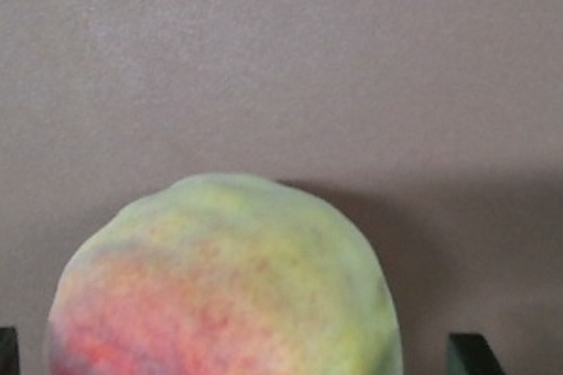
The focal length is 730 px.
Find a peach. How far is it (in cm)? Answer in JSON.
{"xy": [226, 353], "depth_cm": 13.4}
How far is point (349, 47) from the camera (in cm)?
20.2
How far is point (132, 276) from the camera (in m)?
0.142
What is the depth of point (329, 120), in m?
0.202
